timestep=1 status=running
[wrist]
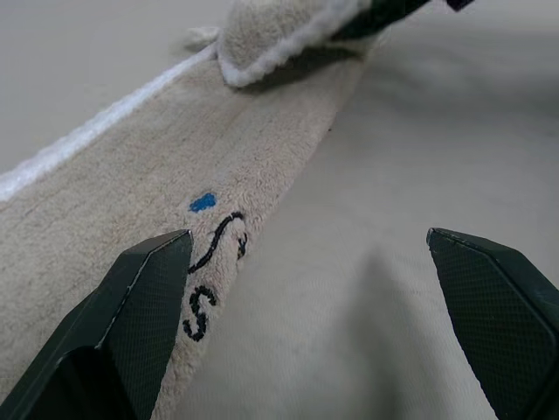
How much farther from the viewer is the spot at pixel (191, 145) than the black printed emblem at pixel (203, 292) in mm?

41 millimeters

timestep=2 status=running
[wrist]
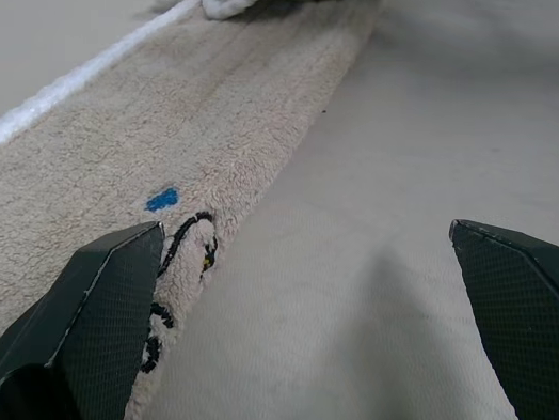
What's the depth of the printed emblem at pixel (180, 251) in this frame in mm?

112 millimeters

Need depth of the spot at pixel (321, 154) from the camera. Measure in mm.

154 millimeters

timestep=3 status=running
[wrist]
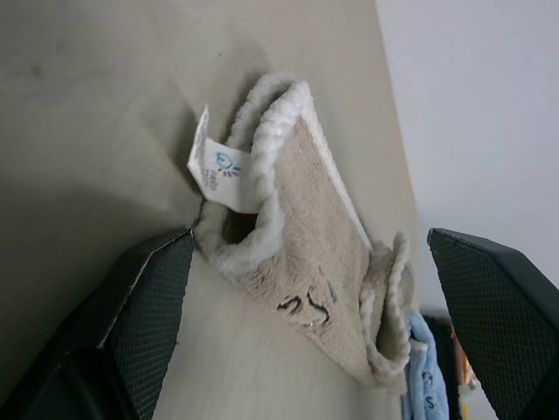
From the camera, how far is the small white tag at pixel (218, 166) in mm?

105 millimeters

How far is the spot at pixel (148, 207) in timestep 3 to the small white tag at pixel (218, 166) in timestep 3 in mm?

25 millimeters

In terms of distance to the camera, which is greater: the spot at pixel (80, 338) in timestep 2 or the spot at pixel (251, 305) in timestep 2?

the spot at pixel (251, 305) in timestep 2

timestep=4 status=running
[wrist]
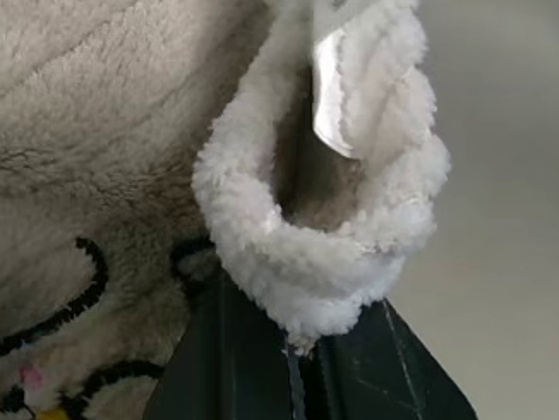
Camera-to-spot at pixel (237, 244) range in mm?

68 millimeters

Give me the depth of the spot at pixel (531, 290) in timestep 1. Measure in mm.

64 millimeters

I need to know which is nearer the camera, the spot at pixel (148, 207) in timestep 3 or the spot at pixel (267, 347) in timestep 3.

the spot at pixel (148, 207) in timestep 3

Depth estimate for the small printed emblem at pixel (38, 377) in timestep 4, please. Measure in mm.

93 millimeters

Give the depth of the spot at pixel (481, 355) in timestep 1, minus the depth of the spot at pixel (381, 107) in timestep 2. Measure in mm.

-100 millimeters

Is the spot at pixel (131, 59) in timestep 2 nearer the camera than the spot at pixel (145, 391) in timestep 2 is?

no

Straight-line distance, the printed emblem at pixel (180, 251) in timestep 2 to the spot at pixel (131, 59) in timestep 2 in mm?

111 millimeters

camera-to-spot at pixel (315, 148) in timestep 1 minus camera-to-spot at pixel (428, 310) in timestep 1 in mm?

51 millimeters

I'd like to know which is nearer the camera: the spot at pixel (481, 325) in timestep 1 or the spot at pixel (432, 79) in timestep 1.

the spot at pixel (481, 325) in timestep 1

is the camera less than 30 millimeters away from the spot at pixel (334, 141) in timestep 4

no

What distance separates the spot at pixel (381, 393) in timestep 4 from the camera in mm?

67 millimeters

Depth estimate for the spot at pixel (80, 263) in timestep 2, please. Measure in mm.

72 millimeters

